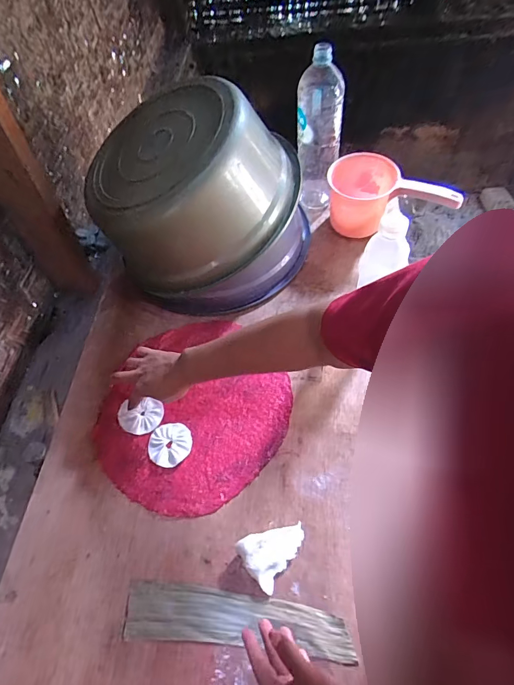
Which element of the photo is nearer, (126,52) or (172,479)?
(172,479)

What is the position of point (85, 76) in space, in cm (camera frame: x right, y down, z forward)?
(-44.5, -69.0, 103.3)

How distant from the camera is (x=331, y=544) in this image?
1.860ft

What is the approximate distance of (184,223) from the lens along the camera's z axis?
0.67 meters

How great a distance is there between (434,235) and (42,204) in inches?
73.86

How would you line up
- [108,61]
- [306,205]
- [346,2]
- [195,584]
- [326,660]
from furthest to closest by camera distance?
1. [346,2]
2. [108,61]
3. [306,205]
4. [195,584]
5. [326,660]

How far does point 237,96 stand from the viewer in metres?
0.67

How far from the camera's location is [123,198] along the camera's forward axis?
67.1cm

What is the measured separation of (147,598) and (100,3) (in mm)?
1381

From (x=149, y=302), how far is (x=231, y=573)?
514 millimetres

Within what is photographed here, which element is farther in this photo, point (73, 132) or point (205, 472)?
point (73, 132)

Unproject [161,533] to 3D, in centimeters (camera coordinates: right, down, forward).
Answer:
(-14.2, 28.6, 59.6)

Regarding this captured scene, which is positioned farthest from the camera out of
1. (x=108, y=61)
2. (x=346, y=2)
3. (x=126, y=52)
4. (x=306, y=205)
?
(x=346, y=2)

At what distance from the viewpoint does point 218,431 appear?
68.0cm

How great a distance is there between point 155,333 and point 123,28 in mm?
1059

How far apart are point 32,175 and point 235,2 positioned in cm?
144.2

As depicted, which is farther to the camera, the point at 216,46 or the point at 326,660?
the point at 216,46

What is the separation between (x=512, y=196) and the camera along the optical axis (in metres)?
2.25

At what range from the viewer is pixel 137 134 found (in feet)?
2.35

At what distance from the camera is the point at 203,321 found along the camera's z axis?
0.80 meters

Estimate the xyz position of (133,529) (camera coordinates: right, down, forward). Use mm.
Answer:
(-186, 281, 601)

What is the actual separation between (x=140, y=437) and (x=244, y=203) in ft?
1.47

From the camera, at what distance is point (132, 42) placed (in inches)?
51.13
